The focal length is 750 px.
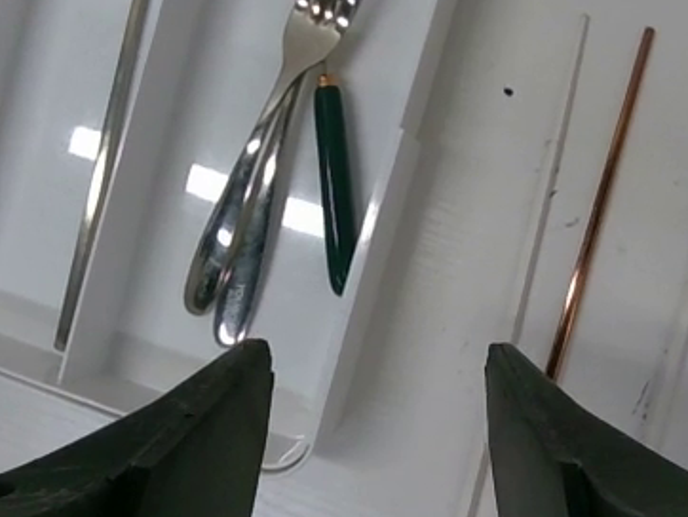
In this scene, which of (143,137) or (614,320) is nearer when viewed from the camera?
(614,320)

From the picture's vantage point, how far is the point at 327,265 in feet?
0.963

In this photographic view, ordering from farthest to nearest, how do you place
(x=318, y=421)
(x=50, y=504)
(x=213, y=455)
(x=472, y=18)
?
(x=472, y=18) > (x=318, y=421) > (x=213, y=455) > (x=50, y=504)

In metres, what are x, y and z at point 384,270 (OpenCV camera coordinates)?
(0.017, 0.005, 0.299)

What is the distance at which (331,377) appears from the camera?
10.36 inches

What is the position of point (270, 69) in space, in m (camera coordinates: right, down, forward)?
(-0.029, -0.076, 0.305)

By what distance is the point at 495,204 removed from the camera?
0.288m

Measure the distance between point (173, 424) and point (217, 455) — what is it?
0.048 feet

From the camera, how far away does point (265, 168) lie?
30.3cm

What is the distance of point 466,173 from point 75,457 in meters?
0.223

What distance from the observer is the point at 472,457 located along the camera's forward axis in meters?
0.292

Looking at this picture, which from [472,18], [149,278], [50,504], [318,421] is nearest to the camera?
[50,504]

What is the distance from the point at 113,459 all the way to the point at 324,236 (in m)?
0.215

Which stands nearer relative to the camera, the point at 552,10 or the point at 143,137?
the point at 552,10

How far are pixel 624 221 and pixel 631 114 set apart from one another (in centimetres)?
4.0

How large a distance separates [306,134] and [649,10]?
0.139 m

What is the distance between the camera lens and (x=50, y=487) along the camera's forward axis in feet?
0.258

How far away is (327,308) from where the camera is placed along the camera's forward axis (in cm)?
30.1

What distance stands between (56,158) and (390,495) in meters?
0.200

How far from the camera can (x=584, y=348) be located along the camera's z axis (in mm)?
280

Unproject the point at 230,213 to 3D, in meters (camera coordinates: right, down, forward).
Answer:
(-0.045, -0.018, 0.306)

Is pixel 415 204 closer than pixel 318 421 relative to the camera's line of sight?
No

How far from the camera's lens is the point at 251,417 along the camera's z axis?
0.135m
